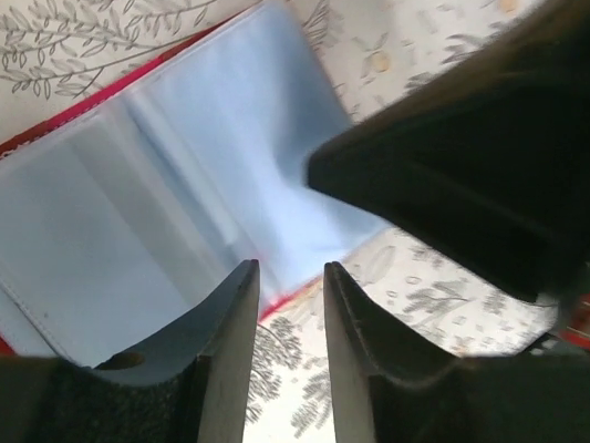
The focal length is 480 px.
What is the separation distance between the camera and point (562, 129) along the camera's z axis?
104 mm

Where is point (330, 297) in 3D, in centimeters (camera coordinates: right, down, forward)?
(0.9, 1.9, 12.1)

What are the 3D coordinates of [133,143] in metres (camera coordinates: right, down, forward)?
(-0.056, -0.027, 0.164)

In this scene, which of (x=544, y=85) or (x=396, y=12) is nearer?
(x=544, y=85)

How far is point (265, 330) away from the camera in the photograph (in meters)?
0.195

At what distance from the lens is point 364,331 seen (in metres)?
0.089

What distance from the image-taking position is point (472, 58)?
0.124 metres

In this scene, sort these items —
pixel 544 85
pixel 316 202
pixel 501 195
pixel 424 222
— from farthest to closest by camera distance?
pixel 316 202
pixel 424 222
pixel 501 195
pixel 544 85

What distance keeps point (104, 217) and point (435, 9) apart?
176 millimetres

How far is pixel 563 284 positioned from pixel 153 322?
12.8 cm

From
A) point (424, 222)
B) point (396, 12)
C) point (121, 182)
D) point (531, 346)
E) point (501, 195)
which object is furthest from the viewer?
point (531, 346)

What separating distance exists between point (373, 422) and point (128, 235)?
0.129 meters

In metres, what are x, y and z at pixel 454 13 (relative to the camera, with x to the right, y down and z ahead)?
(0.078, -0.101, 0.228)

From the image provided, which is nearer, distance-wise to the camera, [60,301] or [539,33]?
[539,33]

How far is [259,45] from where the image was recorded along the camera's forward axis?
176 millimetres

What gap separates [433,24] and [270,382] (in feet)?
0.587

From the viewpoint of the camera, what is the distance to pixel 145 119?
16.4 centimetres

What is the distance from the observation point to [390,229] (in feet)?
0.717

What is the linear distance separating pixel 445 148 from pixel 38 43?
13.5 cm

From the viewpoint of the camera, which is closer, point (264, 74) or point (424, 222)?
point (424, 222)

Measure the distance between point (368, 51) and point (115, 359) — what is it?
17.6cm

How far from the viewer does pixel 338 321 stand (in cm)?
10.3

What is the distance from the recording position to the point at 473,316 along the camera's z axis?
0.242 metres
